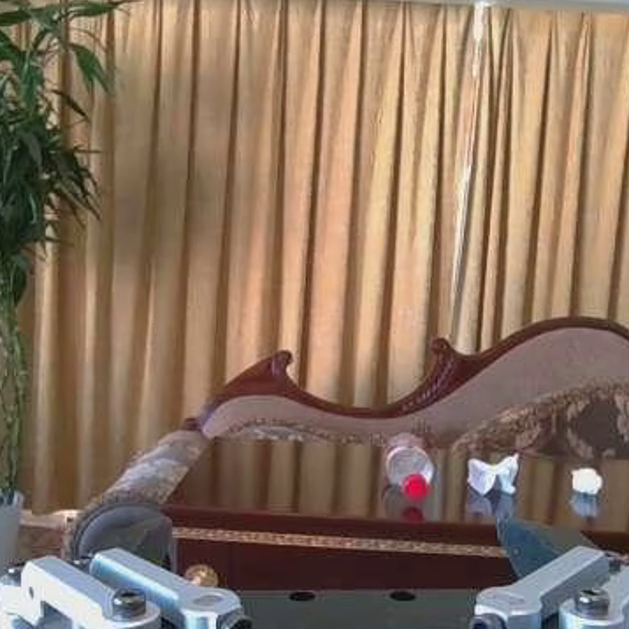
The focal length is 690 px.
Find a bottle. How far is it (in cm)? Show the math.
Location: (410, 468)
Edge pixels: (385, 465), (433, 465)
Size in pixels = 433 - 385 = 48 px
True size ≈ 6.9 cm
Distance from the camera = focal length · true size / size in pixels = 690 · 6.9 / 48 = 99.2 cm
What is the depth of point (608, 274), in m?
3.016
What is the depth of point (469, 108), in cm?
291.9
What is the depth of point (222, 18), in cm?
288.1
